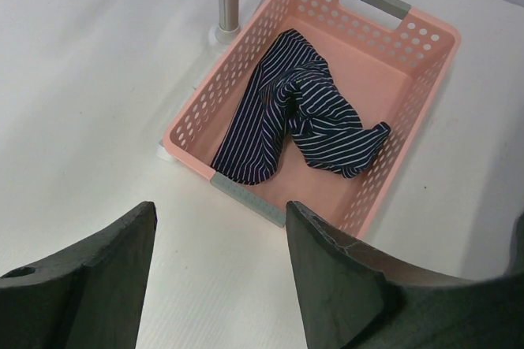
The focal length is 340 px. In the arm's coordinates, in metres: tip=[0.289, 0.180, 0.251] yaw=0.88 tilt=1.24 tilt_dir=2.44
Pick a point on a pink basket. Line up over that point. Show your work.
Pink basket: pixel (403, 46)
Spot straight below the gripper: (219, 258)
Gap right in the image ≈ 0.228 m
Gap up in the image ≈ 0.251 m
Image right, in the arm's axes = (cos(yaw), sin(yaw)) = (cos(0.88), sin(0.88)) = (0.637, 0.771)
Image up, in the arm's axes = (-sin(yaw), cos(yaw)) = (-0.771, 0.637)
Move = gap right · image right + gap up · image up = 0.228 · (0.637, 0.771) + 0.251 · (-0.771, 0.637) = (-0.048, 0.336) m
Goal = tip + move = (0.289, 0.180) + (-0.048, 0.336) = (0.241, 0.516) m
Length of the move = √((-0.048)² + 0.336²) = 0.339 m
Lined up already (within 0.02 m)? 0.339 ≥ 0.02, so no
